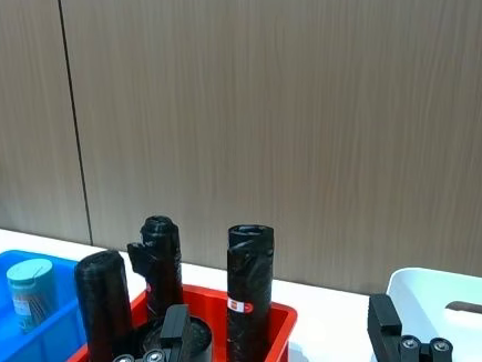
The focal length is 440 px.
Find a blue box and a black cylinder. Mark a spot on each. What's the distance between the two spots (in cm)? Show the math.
Blue box: at (13, 361), depth ≈ 39.6 cm
Black cylinder: at (250, 250), depth ≈ 41.4 cm
Difference across the image ≈ 23.8 cm
Depth difference = 41.4 - 39.6 = 1.8 cm
Straight-line distance = sqrt(difference across the image^2 + depth difference^2) = sqrt(23.8^2 + 1.8^2) = 23.9 cm
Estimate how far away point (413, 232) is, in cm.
56.9
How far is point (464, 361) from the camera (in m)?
0.46
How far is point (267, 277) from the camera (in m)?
0.43
